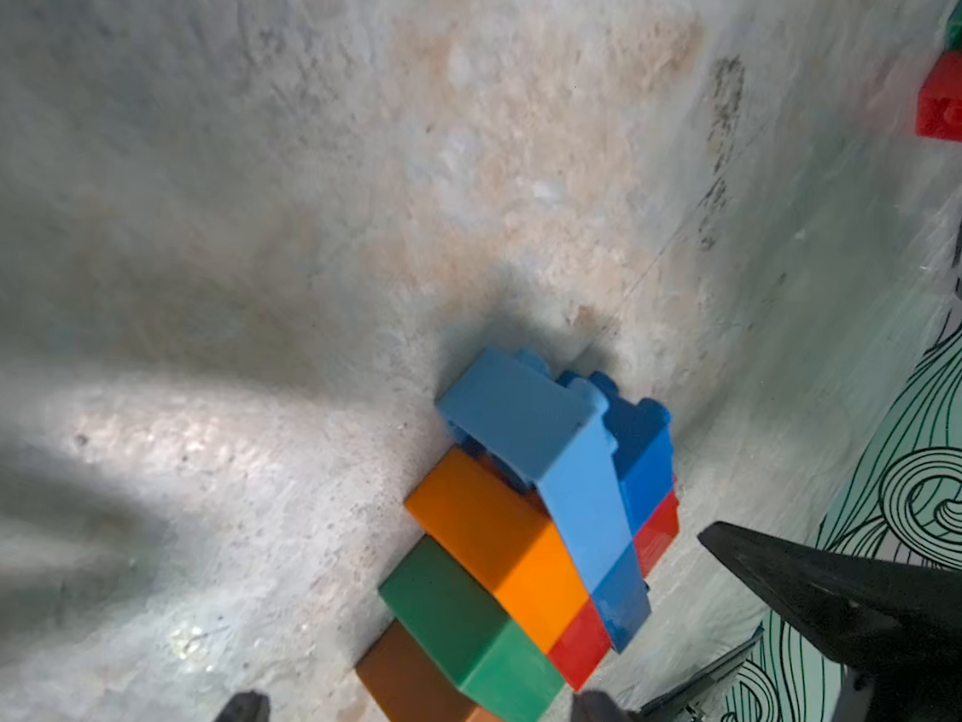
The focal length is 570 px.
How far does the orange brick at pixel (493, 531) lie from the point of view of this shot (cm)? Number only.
12
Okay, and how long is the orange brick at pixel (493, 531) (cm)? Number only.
5
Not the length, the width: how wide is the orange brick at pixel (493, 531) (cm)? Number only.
2
